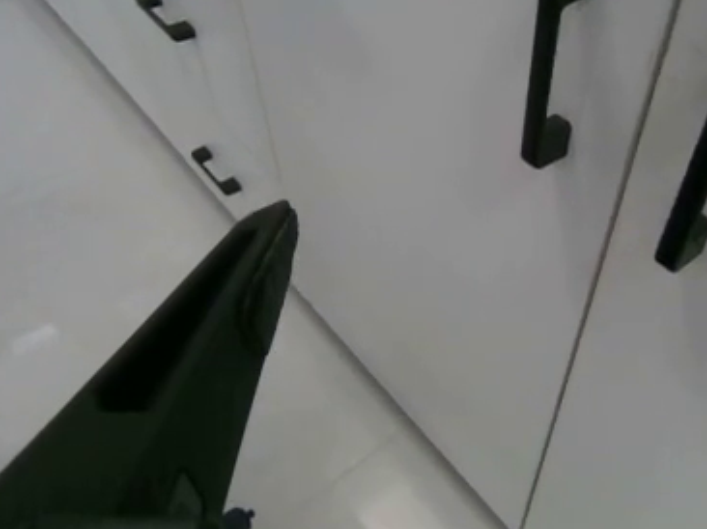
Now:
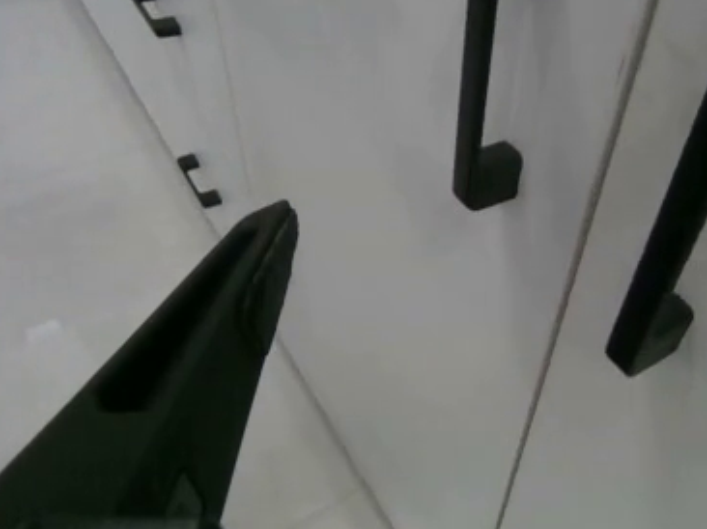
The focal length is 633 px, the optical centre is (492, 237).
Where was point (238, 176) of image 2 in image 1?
[266, 162]
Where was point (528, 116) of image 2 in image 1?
[576, 96]
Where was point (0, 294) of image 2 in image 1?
[28, 297]
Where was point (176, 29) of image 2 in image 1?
[191, 33]
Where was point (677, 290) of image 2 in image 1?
[704, 212]
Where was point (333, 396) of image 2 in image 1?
[371, 351]
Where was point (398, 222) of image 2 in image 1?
[452, 186]
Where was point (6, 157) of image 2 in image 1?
[3, 166]
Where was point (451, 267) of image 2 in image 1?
[505, 217]
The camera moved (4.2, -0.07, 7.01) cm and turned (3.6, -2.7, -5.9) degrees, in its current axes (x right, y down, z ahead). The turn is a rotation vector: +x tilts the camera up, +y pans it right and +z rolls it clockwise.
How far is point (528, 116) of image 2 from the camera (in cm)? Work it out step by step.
Same point in image 1: (576, 96)
Lens distortion: small
Without the rotation = (576, 96) rotated by (-3.6, 2.7, 5.9) degrees = (617, 147)
Shift in x = 617 − 528 = 89 px
Pixels from centre = 617 − 492 = 125 px
Depth = (focal length × move right − pixels from centre × move ahead) ÷ shift = (633 × 4.2 − 125 × 7.01) ÷ 89 = (2658.6 − 876.25) ÷ 89 = 1782.35 ÷ 89 = 20.0 cm
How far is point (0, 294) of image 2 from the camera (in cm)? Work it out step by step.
Same point in image 1: (28, 297)
Lens distortion: small
Without the rotation = (28, 297) rotated by (-3.6, 2.7, 5.9) degrees = (64, 289)
Shift in x = 64 − 0 = 64 px
Pixels from centre = 64 − 492 = -428 px
Depth = (focal length × move right − pixels from centre × move ahead) ÷ shift = (633 × 4.2 − (-428) × 7.01) ÷ 64 = (2658.6 − (-3000.28)) ÷ 64 = 5658.88 ÷ 64 = 88.4 cm
